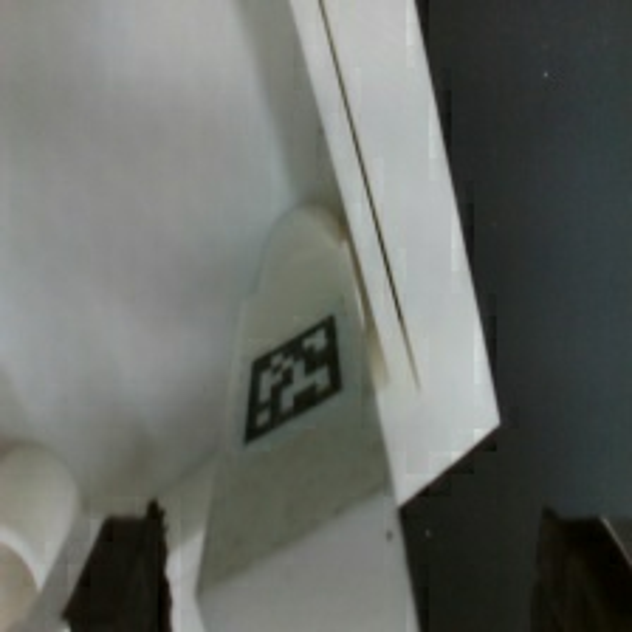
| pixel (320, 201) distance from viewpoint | 0.15 meters |
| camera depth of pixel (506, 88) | 0.15 meters |
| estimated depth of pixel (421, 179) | 0.13 meters |
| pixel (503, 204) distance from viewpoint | 0.16 meters |
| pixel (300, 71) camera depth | 0.14 meters |
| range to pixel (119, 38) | 0.14 meters |
